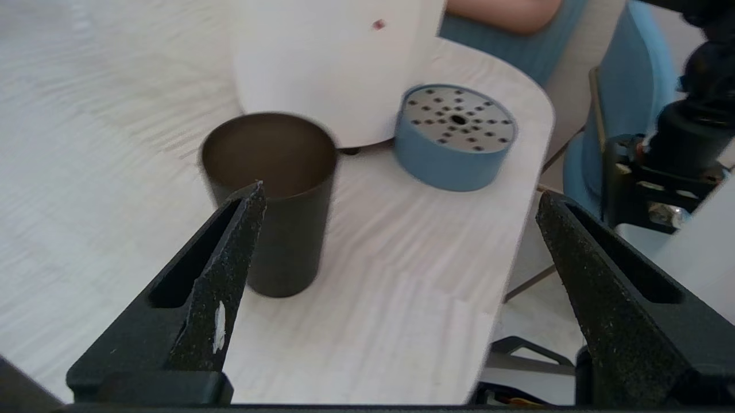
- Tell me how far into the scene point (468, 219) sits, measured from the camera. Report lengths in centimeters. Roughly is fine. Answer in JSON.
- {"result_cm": 37}
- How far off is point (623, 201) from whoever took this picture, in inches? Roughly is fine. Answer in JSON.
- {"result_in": 19}
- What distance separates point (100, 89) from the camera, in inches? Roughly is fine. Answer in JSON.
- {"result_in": 18}
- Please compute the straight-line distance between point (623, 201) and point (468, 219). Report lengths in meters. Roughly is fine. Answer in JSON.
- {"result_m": 0.26}
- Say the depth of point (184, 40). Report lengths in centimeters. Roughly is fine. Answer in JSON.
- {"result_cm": 55}
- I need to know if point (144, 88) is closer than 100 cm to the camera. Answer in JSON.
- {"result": true}
